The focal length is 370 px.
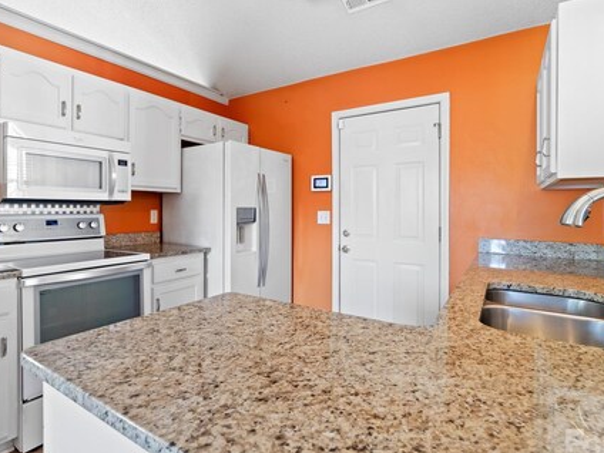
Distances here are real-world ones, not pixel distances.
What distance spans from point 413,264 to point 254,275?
1266mm

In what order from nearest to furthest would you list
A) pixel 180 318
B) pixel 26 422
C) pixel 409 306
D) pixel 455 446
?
pixel 455 446 → pixel 180 318 → pixel 26 422 → pixel 409 306

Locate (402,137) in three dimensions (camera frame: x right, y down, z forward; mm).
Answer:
(780, -721, 3043)

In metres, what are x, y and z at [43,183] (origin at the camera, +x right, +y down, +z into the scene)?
(-1.52, -0.25, 1.97)

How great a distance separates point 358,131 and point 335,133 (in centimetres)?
21

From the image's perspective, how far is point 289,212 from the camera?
351cm

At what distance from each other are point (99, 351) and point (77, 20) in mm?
2575

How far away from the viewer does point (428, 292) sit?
2957 millimetres

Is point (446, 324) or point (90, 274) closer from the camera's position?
point (446, 324)

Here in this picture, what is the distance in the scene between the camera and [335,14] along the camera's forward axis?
253cm

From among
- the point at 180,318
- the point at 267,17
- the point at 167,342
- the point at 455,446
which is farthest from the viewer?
the point at 267,17

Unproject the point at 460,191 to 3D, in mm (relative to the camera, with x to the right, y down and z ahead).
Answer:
(1138, -265, 2861)

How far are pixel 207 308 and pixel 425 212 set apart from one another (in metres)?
2.31

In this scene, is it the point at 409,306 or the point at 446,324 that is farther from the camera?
the point at 409,306

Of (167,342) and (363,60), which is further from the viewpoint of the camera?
(363,60)

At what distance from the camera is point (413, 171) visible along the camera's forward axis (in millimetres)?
3011

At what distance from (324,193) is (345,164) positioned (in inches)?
12.8

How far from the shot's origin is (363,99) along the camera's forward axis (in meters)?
3.20

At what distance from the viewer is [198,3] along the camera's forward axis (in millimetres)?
2351

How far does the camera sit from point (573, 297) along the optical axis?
162 centimetres

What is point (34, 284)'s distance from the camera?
173 centimetres

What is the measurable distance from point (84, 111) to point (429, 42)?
2.50 m

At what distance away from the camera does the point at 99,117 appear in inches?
90.2
